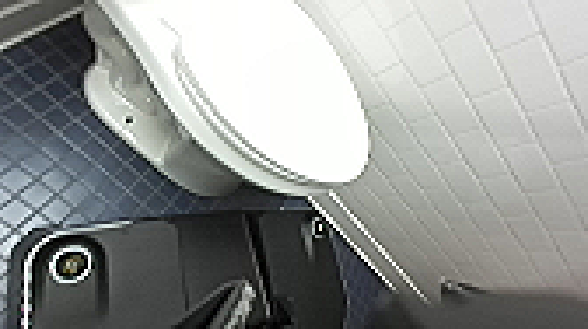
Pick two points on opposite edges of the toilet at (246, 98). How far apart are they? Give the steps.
Real size ~ 66.2 cm
Opposite edges: (89, 98), (355, 98)
Size in the image = 355 - 89 = 266 px
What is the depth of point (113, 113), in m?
0.808
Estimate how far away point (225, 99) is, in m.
0.492
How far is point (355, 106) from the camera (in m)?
0.712
